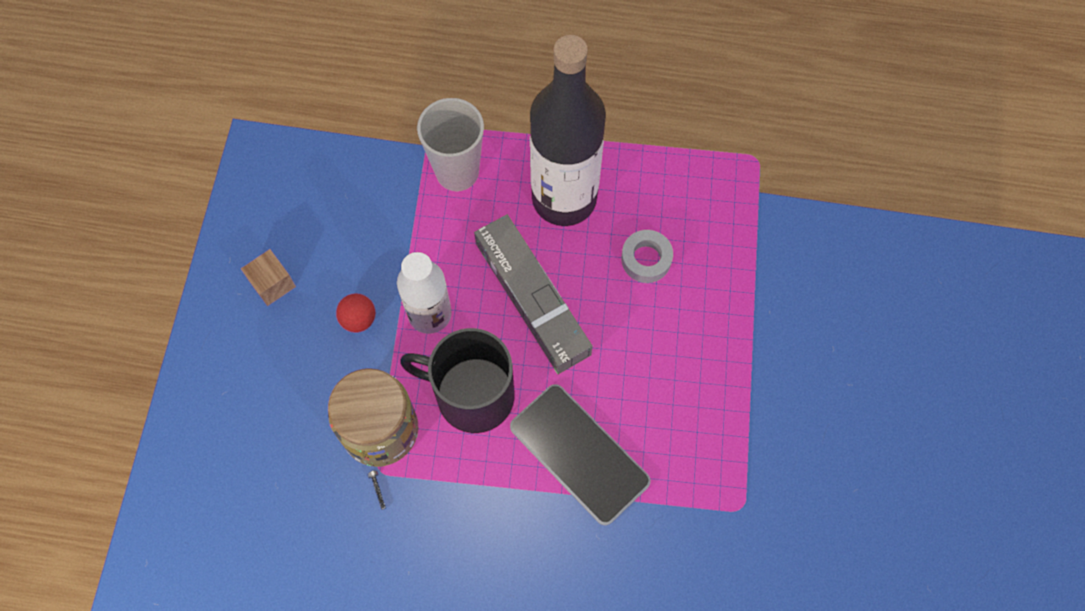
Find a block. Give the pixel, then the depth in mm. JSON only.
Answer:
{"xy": [268, 277], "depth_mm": 1212}

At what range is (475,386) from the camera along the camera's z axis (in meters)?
1.20

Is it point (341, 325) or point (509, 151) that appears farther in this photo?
point (509, 151)

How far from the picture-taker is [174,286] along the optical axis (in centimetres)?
196.7

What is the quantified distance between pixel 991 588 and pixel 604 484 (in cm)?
40.6

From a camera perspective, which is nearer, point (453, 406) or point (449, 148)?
point (453, 406)

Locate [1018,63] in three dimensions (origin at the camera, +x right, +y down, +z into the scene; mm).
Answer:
(907, -461, 2126)

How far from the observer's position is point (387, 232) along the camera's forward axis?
1.27 metres

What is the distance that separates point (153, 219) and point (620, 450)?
1.19m

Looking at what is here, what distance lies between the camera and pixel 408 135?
2072 mm

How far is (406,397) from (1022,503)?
2.131 feet

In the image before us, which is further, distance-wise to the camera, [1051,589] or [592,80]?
[592,80]

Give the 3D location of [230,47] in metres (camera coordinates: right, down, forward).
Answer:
(-0.599, -0.495, 2.138)

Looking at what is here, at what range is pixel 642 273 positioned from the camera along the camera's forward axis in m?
1.23

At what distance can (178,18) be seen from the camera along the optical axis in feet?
7.09

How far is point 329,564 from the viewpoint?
1.14m

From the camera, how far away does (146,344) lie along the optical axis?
1.93 meters

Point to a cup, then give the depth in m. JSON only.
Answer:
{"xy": [450, 137], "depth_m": 1.270}

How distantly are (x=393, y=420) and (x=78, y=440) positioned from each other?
3.315 feet
